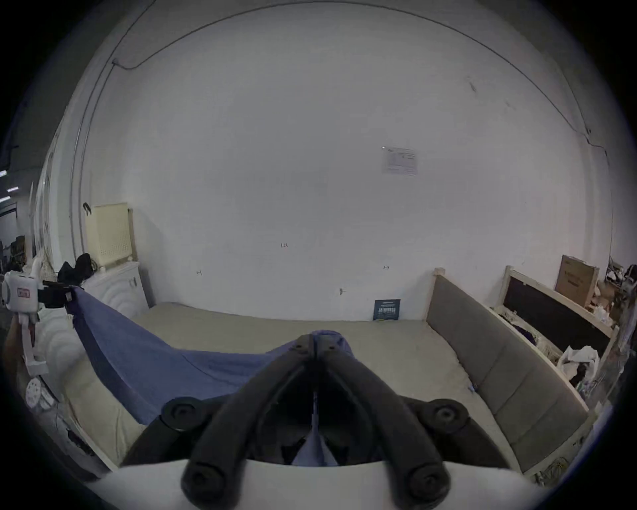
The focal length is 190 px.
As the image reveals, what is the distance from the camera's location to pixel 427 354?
0.743 metres

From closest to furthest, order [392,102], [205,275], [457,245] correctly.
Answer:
[392,102] < [457,245] < [205,275]

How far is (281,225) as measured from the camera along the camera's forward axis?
106.2 centimetres

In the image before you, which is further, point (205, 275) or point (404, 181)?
point (205, 275)

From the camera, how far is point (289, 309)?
1178 mm

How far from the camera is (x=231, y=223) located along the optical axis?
106.9 cm

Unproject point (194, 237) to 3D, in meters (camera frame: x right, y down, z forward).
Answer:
(-0.843, -0.124, 1.099)

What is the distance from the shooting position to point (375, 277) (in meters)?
1.111

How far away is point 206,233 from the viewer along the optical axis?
1090 mm

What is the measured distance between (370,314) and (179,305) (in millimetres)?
1427

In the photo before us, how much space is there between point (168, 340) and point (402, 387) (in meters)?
1.203

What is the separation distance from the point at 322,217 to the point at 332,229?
9.2cm

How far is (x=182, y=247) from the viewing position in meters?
1.121

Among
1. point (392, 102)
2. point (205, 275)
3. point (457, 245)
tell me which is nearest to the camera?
point (392, 102)

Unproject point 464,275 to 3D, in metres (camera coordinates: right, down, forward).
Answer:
(1.043, 0.142, 1.079)

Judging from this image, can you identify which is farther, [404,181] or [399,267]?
[399,267]

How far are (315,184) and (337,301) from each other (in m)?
0.715

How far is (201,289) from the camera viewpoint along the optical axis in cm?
118.2

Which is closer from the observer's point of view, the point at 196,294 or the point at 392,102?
the point at 392,102

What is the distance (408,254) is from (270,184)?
92.0 centimetres

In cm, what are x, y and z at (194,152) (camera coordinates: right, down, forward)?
(-83.5, -69.1, 96.4)

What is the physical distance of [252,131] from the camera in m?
0.936

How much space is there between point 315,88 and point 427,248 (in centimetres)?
121.6
